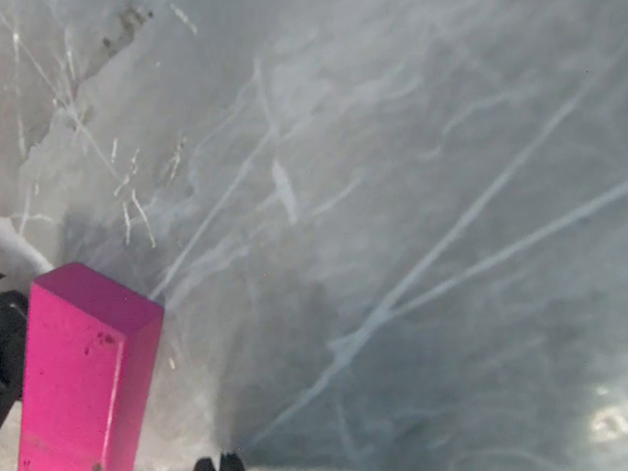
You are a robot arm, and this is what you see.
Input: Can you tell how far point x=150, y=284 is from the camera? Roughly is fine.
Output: 95 millimetres or so.
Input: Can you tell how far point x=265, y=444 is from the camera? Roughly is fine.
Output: 97 millimetres or so.
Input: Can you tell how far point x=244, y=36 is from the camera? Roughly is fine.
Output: 78 millimetres or so.
